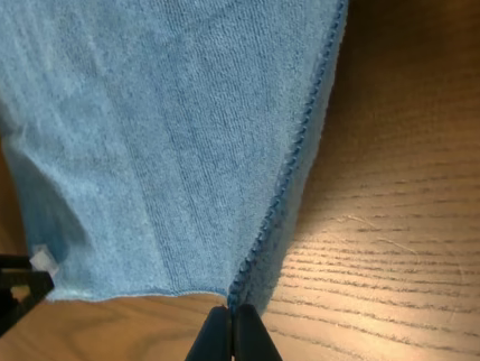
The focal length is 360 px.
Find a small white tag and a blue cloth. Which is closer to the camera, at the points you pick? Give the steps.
Small white tag: at (41, 257), depth ≈ 29.3 cm
Blue cloth: at (158, 96), depth ≈ 20.1 cm
Compare the depths: 20.1 < 29.3
Answer: blue cloth
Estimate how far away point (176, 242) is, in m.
0.23
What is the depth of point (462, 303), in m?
0.15
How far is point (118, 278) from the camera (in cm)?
26.7
